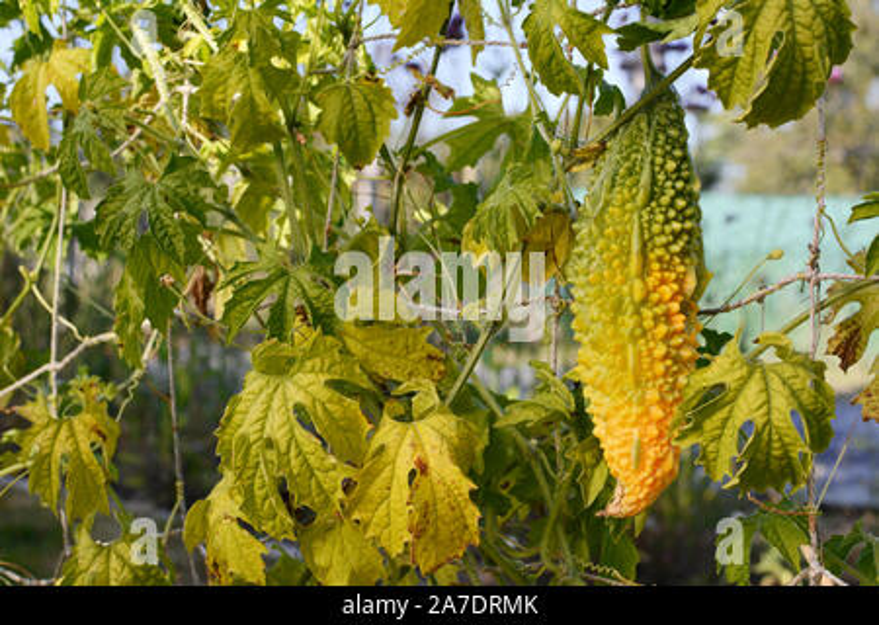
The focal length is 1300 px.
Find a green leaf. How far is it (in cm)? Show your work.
Pixel: (288, 440)
Edge pixels: (270, 534), (315, 333)
Apparent size = √((315 - 270)² + (534 - 333)²) = 206 px
Actual size ≈ 9.1 cm
Distance = focal length · actual size / apparent size = 1300 · 9.1 / 206 = 57.4 cm
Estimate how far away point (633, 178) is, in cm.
50.5
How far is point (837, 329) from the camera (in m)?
0.581
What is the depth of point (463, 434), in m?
0.574
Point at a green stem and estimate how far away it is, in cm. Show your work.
Pixel: (409, 149)
Edge pixels: (393, 231), (444, 26)
Apparent size = √((444 - 393)² + (231 - 26)²) = 211 px
Actual size ≈ 11.1 cm
Distance = focal length · actual size / apparent size = 1300 · 11.1 / 211 = 68.4 cm
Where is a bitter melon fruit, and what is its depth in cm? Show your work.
Pixel: (639, 297)
Edge pixels: (631, 512), (655, 98)
Apparent size = √((655 - 631)² + (512 - 98)²) = 415 px
Actual size ≈ 16.1 cm
Distance = focal length · actual size / apparent size = 1300 · 16.1 / 415 = 50.4 cm
